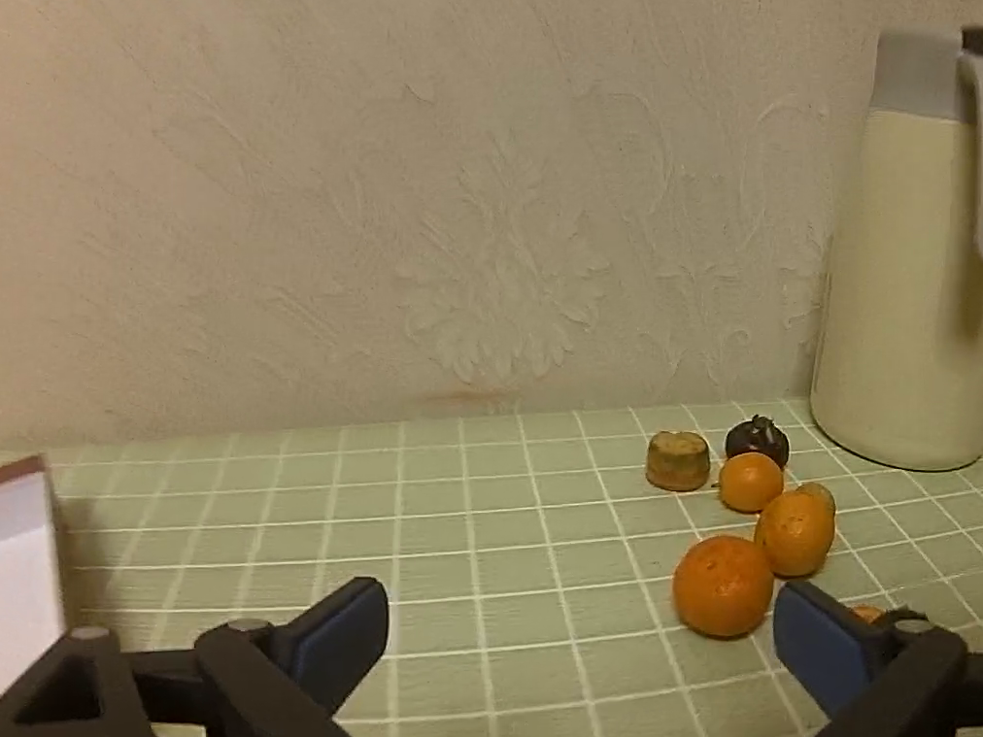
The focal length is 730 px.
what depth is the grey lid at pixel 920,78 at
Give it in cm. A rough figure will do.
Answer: 34 cm.
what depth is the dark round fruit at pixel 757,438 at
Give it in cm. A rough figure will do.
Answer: 41 cm.
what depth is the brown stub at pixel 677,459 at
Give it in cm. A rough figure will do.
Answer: 39 cm.
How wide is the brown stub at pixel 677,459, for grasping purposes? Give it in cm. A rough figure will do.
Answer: 4 cm.
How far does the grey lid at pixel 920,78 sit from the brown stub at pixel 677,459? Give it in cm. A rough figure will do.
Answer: 26 cm.
